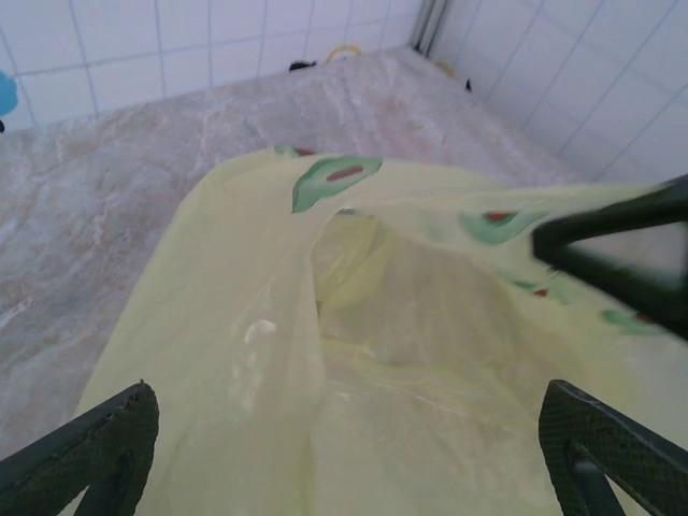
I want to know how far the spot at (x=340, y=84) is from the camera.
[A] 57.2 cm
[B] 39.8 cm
[A] 57.2 cm
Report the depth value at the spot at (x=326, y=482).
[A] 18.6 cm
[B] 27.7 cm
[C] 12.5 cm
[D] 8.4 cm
[B] 27.7 cm
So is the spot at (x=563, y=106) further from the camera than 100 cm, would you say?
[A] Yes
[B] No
[B] No
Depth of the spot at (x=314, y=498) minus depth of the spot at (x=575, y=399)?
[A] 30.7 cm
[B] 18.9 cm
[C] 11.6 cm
[B] 18.9 cm
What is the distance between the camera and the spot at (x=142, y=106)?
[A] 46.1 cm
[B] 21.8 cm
[A] 46.1 cm
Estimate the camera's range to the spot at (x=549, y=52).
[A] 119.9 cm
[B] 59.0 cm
[B] 59.0 cm
